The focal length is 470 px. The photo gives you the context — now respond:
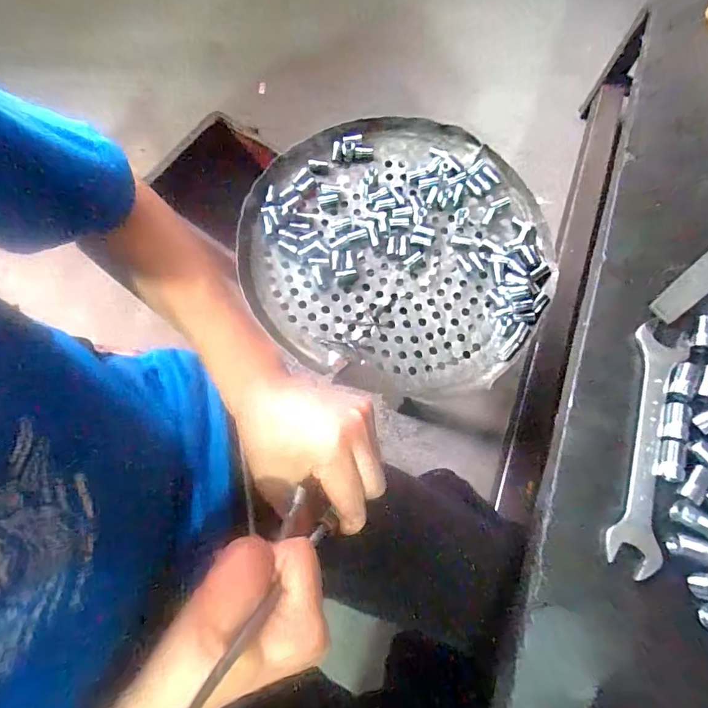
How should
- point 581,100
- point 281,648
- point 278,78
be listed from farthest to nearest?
point 278,78, point 581,100, point 281,648

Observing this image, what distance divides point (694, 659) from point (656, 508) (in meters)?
0.087

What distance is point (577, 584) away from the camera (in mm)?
309

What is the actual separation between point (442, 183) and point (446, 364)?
0.254m

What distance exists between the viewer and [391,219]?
0.620 m

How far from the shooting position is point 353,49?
4.802 feet

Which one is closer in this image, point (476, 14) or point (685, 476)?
point (685, 476)

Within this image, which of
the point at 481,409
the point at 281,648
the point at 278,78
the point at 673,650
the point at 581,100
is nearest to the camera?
the point at 281,648

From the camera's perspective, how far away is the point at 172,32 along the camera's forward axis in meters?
1.416

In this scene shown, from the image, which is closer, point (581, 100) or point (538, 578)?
point (538, 578)

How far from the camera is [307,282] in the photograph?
1.936 feet

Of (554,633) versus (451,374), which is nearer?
(554,633)

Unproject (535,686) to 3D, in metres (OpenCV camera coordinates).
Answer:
(0.111, 0.203, 0.300)

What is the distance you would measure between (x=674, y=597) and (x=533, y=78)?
1.322 m

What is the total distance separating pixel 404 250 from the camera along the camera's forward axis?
0.613 meters

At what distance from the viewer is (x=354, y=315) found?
582 millimetres

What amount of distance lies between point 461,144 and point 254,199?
295mm

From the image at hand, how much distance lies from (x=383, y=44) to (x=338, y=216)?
45.54 inches

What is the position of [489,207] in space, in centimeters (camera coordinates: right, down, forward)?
(18.3, -19.9, 62.9)

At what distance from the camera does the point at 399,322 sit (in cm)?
58.8

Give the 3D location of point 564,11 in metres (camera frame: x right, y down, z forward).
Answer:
(0.546, -0.888, 1.175)

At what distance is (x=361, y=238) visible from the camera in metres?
0.617

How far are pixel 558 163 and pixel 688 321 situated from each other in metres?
0.939
